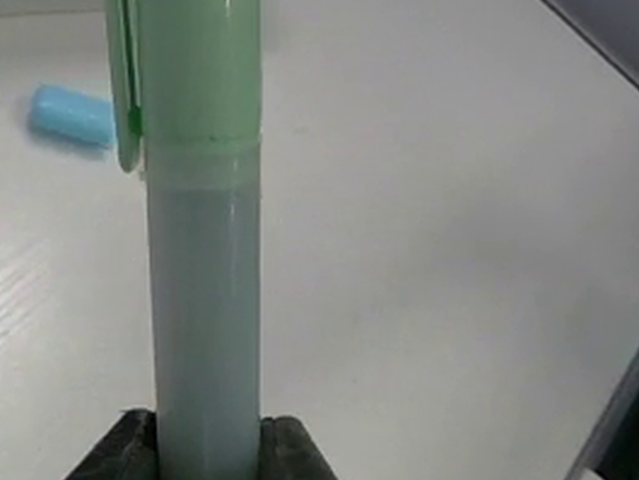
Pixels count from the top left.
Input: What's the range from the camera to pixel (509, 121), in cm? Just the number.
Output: 65.8
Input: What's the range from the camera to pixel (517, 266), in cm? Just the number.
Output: 58.2
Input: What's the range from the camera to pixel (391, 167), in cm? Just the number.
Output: 58.0
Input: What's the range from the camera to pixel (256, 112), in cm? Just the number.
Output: 11.0
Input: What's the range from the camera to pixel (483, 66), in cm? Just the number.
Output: 67.9
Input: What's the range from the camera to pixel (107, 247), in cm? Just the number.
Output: 45.5
